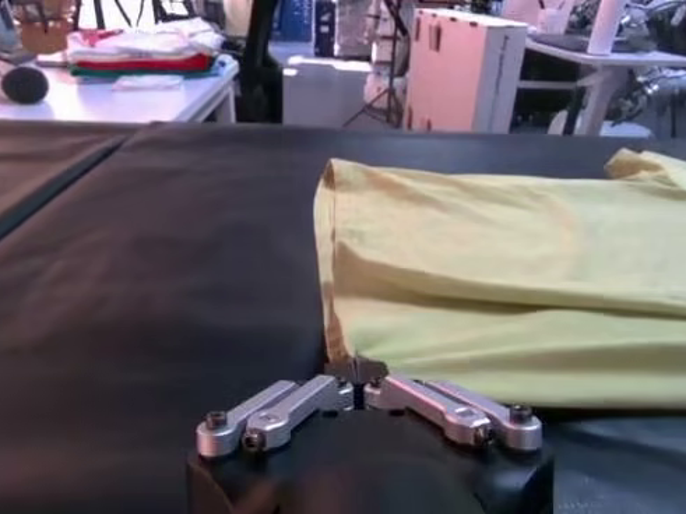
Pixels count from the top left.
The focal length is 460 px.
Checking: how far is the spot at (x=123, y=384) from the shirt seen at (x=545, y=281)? 28.0 centimetres
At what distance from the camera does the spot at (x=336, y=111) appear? 394.7 centimetres
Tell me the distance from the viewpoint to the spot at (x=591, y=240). 39.6 centimetres
